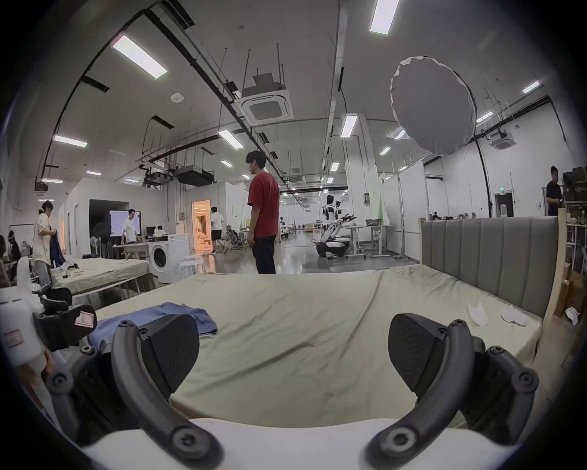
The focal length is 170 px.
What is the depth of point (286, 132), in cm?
711.5
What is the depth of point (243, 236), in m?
7.563
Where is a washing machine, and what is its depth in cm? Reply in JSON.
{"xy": [166, 255], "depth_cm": 237.7}
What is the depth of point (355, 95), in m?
4.511
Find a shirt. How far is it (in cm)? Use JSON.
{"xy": [263, 191], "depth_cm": 164.8}
